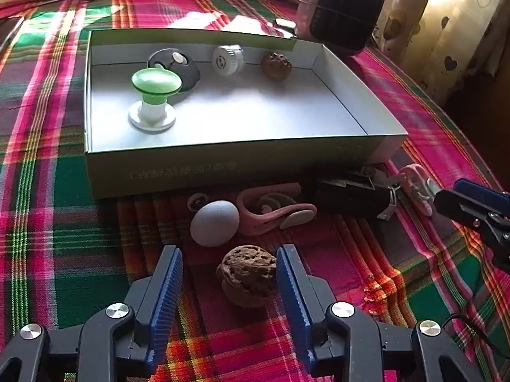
In a selfie-style mirrored version of this photo, is the green-topped spool near (152,95) on the right side?
yes
Seen from the camera, in which direction would pushing the black cylinder near (355,195) sideways never bring it nearer to the white egg near (215,222): right or left?
right
The arm nudges the black cylinder near (355,195) directly toward the brown walnut near (247,274). In which image direction does the black cylinder near (355,195) move, right or left?
left
Would a camera move just long enough to touch the brown walnut near (247,274) be too short to touch the black cylinder near (355,195)?
yes
Is the horizontal gap from the green-topped spool near (152,95) to the left edge bigger than half the image width?
no
